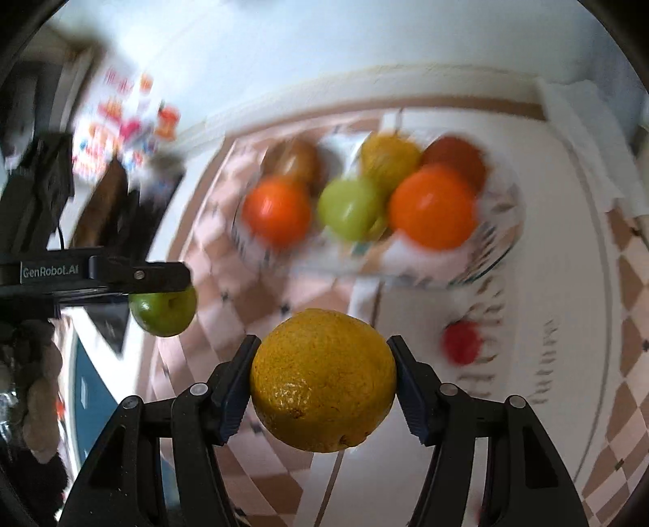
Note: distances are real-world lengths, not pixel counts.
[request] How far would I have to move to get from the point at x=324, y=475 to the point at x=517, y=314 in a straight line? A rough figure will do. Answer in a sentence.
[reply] It comes to 20 centimeters.
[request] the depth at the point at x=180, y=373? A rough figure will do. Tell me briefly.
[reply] About 26 centimeters.
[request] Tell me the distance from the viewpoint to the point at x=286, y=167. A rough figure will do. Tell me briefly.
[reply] About 21 centimeters from the camera.
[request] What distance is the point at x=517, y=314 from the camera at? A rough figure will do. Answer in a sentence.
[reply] The point at x=517, y=314 sits about 15 centimeters away.
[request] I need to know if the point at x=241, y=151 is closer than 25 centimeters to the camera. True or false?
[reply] false
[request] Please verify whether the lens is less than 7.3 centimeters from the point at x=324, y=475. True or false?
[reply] false
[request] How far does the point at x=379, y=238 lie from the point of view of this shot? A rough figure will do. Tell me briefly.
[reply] Roughly 19 centimeters.
